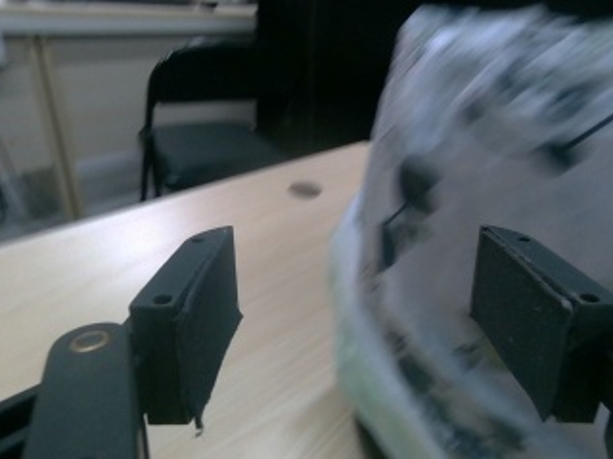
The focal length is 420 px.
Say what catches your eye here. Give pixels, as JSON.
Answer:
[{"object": "blurred bag", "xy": [531, 192]}]

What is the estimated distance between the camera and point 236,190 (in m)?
0.61

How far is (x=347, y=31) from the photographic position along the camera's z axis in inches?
61.76

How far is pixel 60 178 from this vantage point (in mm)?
1514

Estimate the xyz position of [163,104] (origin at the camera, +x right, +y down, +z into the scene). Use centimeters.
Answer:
(-35.8, -31.5, 105.1)

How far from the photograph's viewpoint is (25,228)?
59.86 inches

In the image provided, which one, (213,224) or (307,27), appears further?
(307,27)

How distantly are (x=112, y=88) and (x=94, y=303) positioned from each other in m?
1.37

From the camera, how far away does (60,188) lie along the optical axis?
1545 mm

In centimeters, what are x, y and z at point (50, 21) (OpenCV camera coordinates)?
(-77.8, -63.4, 127.6)

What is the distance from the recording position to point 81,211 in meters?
1.63

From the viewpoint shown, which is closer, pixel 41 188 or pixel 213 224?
pixel 213 224

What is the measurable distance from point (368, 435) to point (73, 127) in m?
1.57

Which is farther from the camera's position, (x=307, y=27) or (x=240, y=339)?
(x=307, y=27)

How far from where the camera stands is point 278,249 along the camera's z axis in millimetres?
498

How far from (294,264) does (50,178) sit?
1.44m

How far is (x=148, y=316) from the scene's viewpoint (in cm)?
7.2

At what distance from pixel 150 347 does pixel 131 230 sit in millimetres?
463
